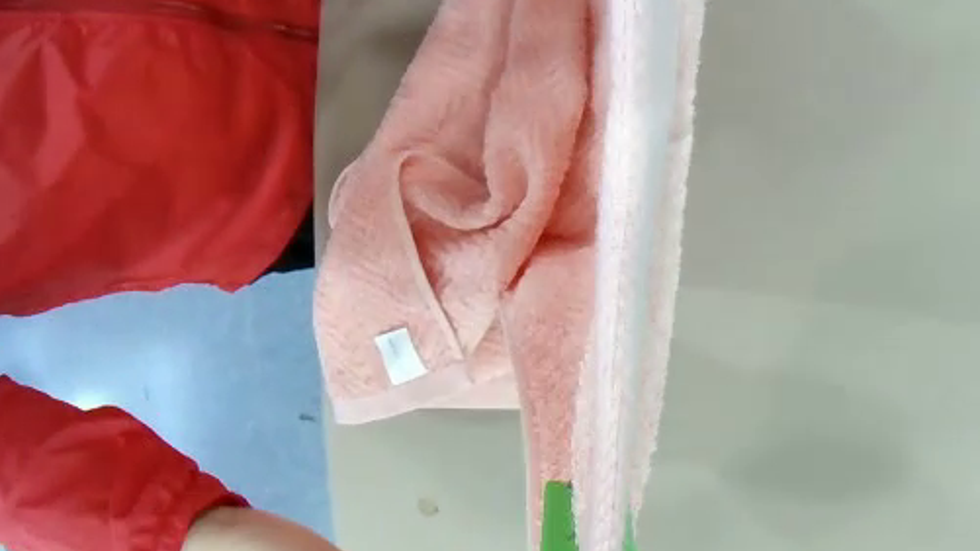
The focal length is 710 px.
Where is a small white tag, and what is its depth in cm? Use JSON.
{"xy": [394, 354], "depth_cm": 55.7}
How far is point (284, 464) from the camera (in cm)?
175.9
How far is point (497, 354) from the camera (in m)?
0.528
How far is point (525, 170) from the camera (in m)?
0.429
